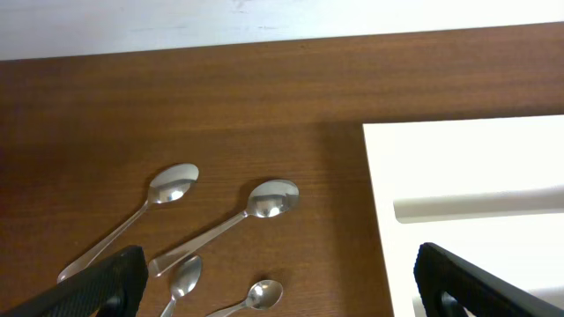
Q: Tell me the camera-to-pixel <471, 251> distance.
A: 31.4cm
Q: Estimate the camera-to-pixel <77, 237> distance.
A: 32.5cm
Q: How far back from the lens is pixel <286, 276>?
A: 30.8cm
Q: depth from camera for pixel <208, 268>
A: 31.1cm
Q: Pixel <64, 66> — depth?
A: 42.5cm
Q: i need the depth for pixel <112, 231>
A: 32.7cm
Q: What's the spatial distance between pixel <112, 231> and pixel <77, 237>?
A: 4.0cm
